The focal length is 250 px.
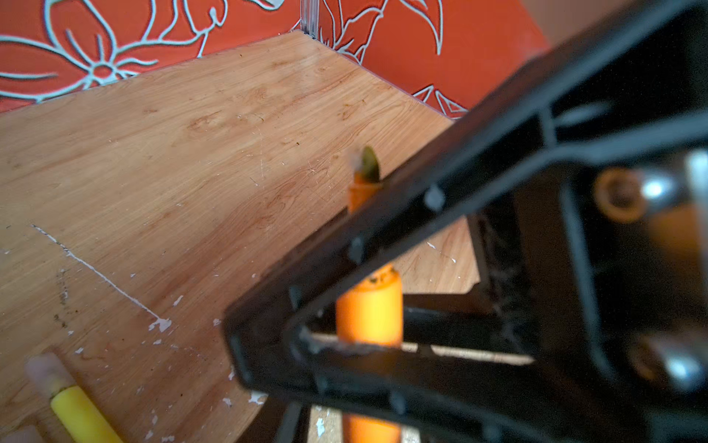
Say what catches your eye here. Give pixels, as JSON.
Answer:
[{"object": "orange pen", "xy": [369, 311]}]

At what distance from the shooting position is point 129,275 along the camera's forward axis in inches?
9.54

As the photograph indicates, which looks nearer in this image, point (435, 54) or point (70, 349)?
point (70, 349)

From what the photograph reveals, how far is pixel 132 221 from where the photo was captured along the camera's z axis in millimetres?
272

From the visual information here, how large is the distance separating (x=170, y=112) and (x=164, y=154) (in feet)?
0.29

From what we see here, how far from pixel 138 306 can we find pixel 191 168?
0.17m

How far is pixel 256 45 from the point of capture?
537 mm

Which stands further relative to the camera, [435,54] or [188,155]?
[435,54]

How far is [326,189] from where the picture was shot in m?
0.35

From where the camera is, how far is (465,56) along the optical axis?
0.52m

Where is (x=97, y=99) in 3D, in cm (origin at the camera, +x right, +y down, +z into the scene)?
(-38.3, -15.4, 36.0)

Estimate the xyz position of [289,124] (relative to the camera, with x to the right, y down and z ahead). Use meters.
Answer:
(-0.117, -0.138, 0.413)

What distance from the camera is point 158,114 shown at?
14.49 inches

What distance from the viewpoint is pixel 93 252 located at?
247 millimetres

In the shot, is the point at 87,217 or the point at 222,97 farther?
the point at 222,97

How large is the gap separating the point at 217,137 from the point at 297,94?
0.558 feet

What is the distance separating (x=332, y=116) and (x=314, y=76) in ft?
0.42

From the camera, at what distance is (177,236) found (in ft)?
0.89
